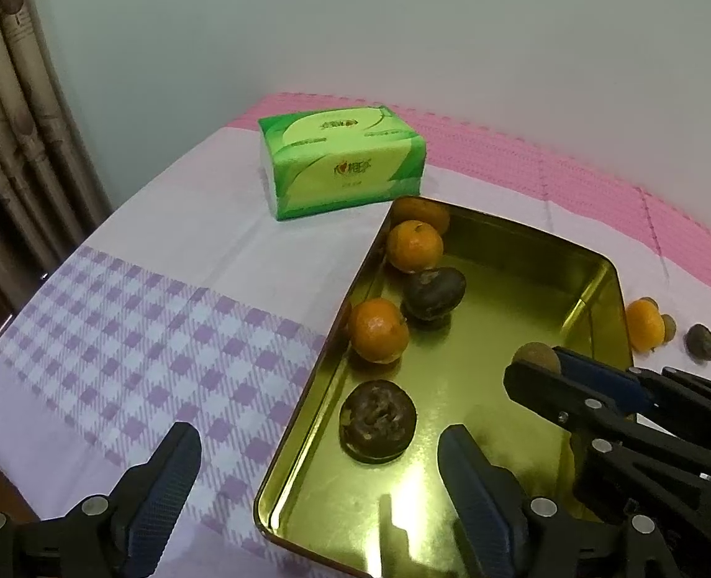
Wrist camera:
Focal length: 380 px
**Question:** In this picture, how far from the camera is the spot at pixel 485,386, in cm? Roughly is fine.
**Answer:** 22 centimetres

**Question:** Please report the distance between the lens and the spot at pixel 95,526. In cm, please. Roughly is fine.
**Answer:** 5 centimetres

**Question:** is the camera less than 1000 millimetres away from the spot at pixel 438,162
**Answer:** yes

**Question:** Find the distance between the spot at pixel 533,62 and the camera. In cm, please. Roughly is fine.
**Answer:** 38 centimetres

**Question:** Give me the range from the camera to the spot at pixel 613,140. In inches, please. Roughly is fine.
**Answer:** 16 inches

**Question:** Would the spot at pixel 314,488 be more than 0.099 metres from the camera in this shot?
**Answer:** yes

